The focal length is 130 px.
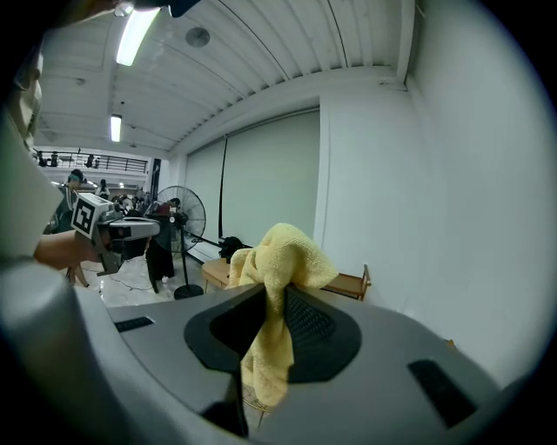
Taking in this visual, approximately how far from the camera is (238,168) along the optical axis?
2060 mm

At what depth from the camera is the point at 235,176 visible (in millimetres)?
2094

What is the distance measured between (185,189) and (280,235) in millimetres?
1715

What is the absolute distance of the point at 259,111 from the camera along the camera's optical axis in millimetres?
1567

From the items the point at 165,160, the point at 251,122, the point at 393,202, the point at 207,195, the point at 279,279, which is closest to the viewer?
the point at 279,279

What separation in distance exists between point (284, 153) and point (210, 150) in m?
1.85

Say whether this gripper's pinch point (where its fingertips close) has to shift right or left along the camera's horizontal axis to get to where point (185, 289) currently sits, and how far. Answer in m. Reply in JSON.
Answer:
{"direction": "left", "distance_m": 1.277}

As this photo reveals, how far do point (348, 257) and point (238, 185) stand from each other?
187.1 centimetres

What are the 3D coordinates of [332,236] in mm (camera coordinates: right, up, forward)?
(509, -179, 1220)

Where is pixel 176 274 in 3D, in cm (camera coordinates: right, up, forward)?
(-178.1, -96.2, 180.9)

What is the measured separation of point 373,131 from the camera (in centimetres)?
97.3

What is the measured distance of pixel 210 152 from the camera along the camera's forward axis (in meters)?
2.45

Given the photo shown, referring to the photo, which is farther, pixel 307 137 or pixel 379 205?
pixel 307 137

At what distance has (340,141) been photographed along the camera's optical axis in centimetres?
114.4

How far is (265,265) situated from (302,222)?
58.34 inches

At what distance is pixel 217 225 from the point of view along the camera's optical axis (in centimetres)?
232.0

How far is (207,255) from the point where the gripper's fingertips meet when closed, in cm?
250.7

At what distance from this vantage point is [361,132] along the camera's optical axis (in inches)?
40.72

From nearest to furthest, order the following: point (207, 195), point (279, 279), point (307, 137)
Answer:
point (279, 279), point (307, 137), point (207, 195)

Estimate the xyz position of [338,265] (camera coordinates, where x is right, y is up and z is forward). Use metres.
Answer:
(0.575, -0.465, 1.189)

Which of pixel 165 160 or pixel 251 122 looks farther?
pixel 165 160

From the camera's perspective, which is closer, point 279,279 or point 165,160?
point 279,279

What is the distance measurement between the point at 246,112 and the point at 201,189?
180.2cm

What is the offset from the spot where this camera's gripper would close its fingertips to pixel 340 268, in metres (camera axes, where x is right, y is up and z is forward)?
(0.607, -0.446, 1.070)

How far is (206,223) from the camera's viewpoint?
8.109 ft

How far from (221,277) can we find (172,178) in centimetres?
338.9

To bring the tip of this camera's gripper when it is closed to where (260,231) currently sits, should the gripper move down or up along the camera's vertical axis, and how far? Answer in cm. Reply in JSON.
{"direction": "down", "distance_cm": 13.6}
